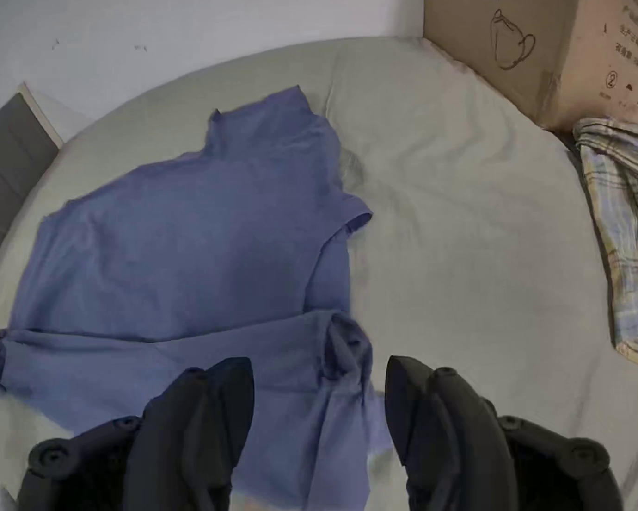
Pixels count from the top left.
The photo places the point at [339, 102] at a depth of 366 millimeters.
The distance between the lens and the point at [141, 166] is 351 millimeters.
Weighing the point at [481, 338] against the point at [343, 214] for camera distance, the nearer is the point at [481, 338].
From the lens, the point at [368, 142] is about 302 millimeters away.
